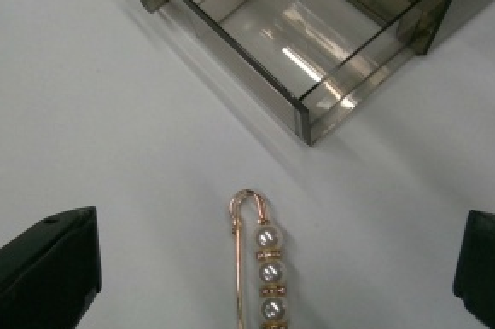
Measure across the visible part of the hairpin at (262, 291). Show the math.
Real size: about 1.9 cm
Endpoints: (236, 293), (286, 290)
Apparent size = sqrt((286 - 236)^2 + (293 - 290)^2) = 50 px
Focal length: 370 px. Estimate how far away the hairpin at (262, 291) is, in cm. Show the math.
Distance = focal length * real size / apparent size = 370 * 1.9 / 50 = 14.1 cm
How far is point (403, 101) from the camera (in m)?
0.156
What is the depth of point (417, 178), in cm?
14.5
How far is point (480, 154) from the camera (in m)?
0.144
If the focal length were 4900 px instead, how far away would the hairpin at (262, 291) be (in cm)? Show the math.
Distance = focal length * real size / apparent size = 4900 * 1.9 / 50 = 186.2 cm
